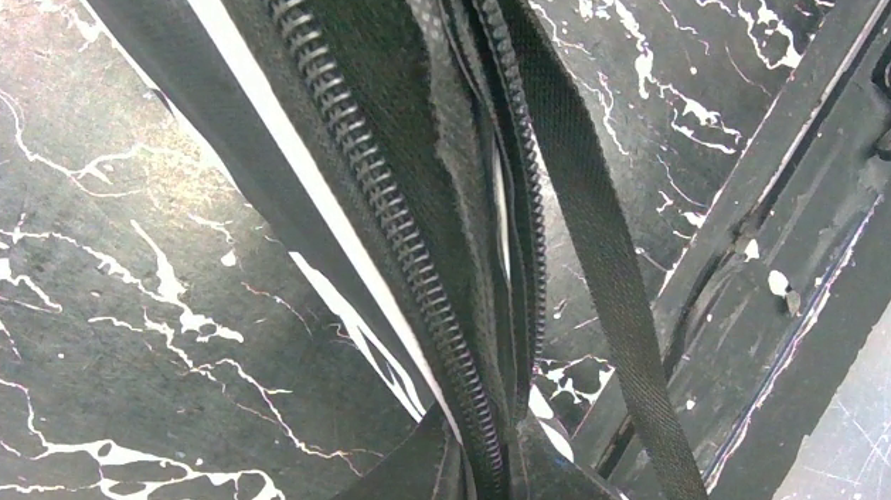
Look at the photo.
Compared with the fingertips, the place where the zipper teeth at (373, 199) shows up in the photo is higher.
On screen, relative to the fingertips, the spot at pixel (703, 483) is lower.
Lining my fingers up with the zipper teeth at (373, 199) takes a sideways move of 14 millimetres left.
